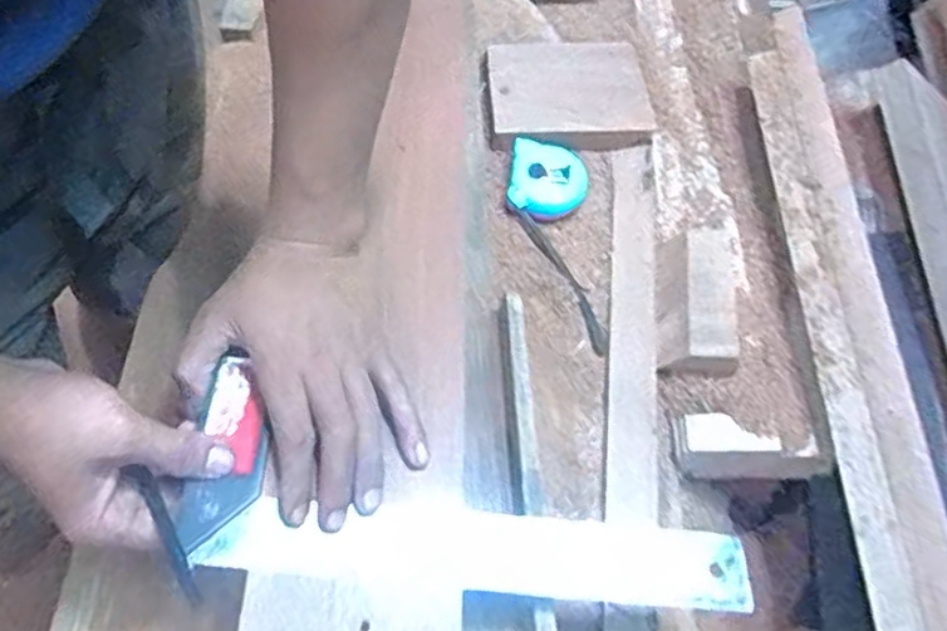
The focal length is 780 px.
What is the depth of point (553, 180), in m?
0.65
